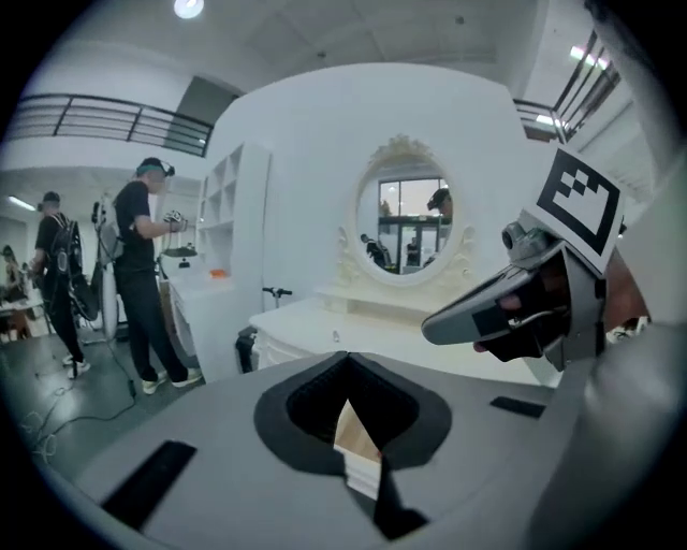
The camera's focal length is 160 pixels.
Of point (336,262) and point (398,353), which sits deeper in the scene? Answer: point (336,262)
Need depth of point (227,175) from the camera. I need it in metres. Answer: about 0.976 metres
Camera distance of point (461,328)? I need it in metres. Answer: about 0.106 metres
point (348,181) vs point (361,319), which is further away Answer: point (348,181)
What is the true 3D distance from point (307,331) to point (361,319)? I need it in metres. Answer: about 0.236 metres
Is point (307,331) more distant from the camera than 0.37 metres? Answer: yes
